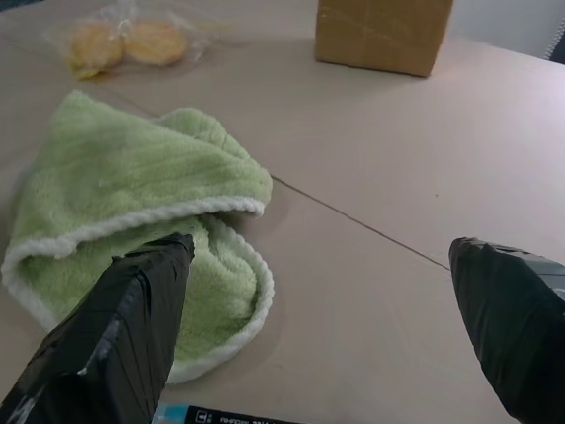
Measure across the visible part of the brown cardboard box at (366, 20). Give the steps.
True span ≈ 13.1 cm
Endpoints: (317, 15), (445, 29)
Span in the image = sqrt((445 - 317)^2 + (29 - 15)^2) = 129 px
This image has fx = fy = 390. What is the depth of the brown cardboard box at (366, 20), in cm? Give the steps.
Depth = focal length * true span / span in the image = 390 * 13.1 / 129 = 39.6 cm
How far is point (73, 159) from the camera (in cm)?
23.5
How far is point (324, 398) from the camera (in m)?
0.195
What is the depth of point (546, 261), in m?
0.074
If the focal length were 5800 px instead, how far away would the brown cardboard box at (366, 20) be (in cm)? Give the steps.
Depth = focal length * true span / span in the image = 5800 * 13.1 / 129 = 589.0 cm
